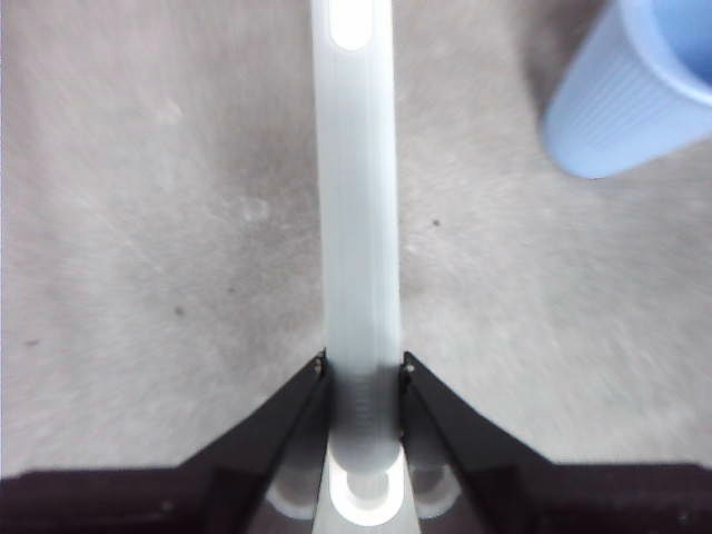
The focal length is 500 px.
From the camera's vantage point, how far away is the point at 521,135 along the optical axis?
0.973 ft

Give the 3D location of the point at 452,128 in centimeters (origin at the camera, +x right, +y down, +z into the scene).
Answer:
(5.1, -8.1, 29.5)

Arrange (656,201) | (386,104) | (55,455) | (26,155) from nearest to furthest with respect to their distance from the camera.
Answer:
(386,104)
(55,455)
(26,155)
(656,201)

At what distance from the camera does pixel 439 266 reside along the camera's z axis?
27.8cm

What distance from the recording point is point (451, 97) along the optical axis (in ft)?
0.980

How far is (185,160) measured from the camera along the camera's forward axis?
28.0 centimetres

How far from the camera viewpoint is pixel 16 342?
0.255 m

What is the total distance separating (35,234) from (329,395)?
0.736 feet

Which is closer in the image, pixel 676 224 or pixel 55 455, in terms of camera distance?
pixel 55 455

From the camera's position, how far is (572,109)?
252mm

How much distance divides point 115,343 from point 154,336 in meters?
0.019

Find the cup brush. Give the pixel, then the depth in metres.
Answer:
[356, 223], 0.116 metres

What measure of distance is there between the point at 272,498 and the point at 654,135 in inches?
8.70

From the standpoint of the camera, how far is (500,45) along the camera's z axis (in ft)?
1.007

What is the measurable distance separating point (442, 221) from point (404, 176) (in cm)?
3.4

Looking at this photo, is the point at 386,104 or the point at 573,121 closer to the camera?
the point at 386,104

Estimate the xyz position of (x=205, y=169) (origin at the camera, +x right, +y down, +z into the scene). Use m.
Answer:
(-0.088, -0.054, 0.279)

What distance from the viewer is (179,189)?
0.276 meters
